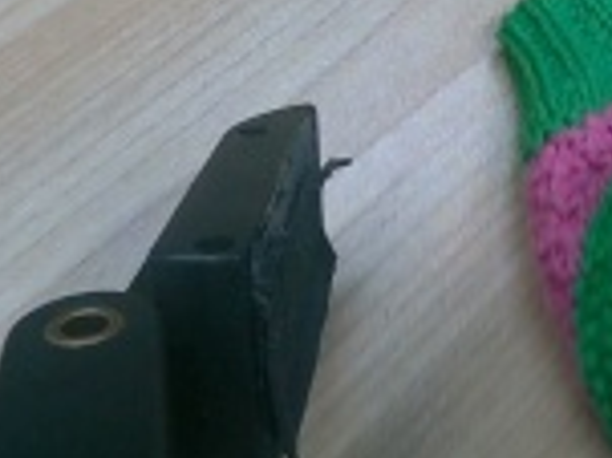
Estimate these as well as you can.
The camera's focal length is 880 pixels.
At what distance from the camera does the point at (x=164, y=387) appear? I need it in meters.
0.066 meters
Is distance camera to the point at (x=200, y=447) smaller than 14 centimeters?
yep
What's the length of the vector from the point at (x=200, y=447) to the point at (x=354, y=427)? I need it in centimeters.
3.8 centimeters
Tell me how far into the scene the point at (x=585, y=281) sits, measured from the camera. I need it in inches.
4.1 inches
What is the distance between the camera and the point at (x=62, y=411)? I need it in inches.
2.6 inches
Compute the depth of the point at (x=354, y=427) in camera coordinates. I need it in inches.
4.4 inches
